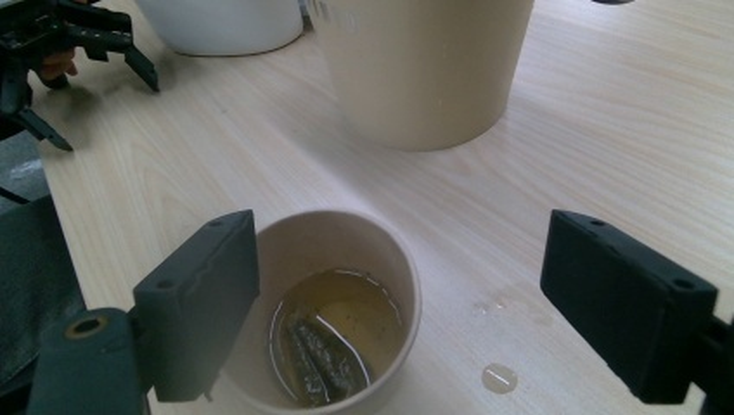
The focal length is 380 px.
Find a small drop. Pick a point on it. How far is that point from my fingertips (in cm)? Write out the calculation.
Where the fingertips would meet: pixel (396, 228), depth ≈ 11.2 cm
Small drop: pixel (497, 376), depth ≈ 17.7 cm
Ahead = object depth − fingertip depth = 17.7 − 11.2 = 6.5 cm
Right of the fingertips ≈ 5.3 cm
Down from the fingertips ≈ 7.4 cm
Total distance = √(ahead² + right² + down²) = √(6.5² + 5.3² + 7.4²) = 11.2 cm
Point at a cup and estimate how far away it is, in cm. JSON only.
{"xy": [421, 56], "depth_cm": 21.0}
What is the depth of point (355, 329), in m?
0.159
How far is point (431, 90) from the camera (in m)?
0.230
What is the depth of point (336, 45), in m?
0.236
